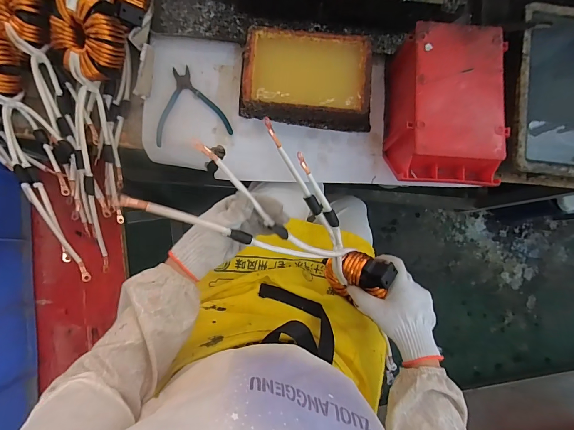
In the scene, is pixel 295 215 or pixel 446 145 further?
pixel 295 215

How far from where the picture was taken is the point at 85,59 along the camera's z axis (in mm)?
498

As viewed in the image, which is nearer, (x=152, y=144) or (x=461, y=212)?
(x=152, y=144)

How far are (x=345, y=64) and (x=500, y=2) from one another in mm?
396

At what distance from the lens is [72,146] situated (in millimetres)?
549

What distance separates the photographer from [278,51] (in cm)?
53.3

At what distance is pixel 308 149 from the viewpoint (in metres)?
0.566

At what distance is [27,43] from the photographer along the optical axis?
528mm

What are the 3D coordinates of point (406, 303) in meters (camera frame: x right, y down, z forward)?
(0.168, 0.124, 0.443)

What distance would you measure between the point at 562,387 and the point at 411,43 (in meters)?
1.442

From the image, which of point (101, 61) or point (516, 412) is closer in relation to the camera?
point (101, 61)

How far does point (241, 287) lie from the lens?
0.523 meters

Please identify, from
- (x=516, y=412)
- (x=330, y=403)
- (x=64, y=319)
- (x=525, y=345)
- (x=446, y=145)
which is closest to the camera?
(x=330, y=403)

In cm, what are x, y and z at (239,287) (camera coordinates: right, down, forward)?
(-7.7, 11.8, 52.3)

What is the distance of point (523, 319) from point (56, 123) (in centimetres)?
170.2

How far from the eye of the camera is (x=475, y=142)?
18.00 inches

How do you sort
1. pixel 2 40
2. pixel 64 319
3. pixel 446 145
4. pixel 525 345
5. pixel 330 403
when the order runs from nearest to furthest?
1. pixel 330 403
2. pixel 446 145
3. pixel 2 40
4. pixel 64 319
5. pixel 525 345

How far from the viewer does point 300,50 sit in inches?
20.98

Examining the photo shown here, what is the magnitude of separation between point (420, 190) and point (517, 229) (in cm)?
48.3

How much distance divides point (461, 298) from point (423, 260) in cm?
22.4

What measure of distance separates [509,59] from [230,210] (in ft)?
1.819

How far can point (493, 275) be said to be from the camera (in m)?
1.364

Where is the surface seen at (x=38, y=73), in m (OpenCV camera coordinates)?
(-0.408, -0.232, 0.531)
